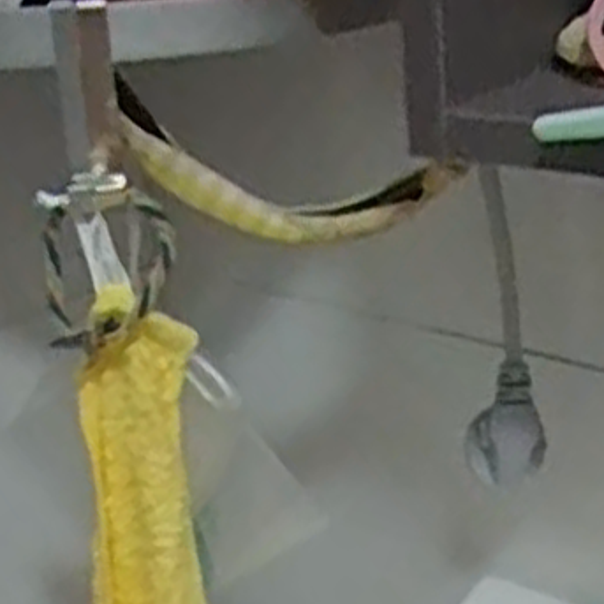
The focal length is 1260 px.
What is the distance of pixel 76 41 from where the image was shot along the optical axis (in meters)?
0.441

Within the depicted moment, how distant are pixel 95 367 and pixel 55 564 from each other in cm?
29.6

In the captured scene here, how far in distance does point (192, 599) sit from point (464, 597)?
0.591 ft

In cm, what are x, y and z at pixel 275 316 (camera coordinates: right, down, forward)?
(-1.4, 0.8, 65.5)

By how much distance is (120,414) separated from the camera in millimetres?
476

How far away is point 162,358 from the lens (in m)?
0.466

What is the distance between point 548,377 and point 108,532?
202 millimetres

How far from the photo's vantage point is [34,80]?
460 mm

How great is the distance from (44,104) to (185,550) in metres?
0.177

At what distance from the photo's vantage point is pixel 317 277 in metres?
0.638

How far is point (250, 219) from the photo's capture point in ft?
1.546

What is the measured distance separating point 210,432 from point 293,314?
0.167 meters

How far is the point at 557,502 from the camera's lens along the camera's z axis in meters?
0.584

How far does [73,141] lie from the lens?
1.542ft

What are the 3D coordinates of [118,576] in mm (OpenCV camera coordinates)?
(-74, 111, 502)

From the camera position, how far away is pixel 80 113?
0.460m

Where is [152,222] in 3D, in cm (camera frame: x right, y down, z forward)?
(-5.4, -2.8, 45.3)
